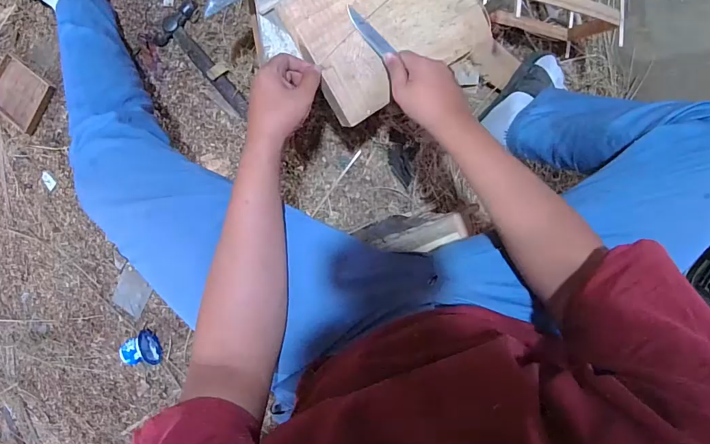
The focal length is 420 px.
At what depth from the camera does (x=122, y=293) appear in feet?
2.444

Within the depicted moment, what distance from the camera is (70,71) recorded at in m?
0.506

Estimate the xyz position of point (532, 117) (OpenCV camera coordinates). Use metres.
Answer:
(0.297, -0.168, 0.642)

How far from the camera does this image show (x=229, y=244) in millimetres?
424

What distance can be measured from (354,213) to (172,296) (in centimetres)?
37.0

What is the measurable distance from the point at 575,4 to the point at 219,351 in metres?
0.715

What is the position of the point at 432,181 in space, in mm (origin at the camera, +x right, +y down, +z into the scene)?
(145, -73, 772)

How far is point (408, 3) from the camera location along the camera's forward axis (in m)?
0.533

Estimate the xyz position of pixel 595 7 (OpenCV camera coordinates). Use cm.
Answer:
(41.2, -35.1, 55.7)

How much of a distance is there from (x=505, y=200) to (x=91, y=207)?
0.483 m

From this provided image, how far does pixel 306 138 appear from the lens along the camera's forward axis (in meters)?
0.733

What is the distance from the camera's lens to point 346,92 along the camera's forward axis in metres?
0.537

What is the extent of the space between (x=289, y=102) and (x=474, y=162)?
8.58 inches

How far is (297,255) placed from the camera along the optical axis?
0.473 m

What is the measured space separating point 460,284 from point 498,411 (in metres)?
0.227

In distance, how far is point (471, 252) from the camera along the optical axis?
470mm

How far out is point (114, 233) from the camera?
1.496 feet

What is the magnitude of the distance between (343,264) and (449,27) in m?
0.382
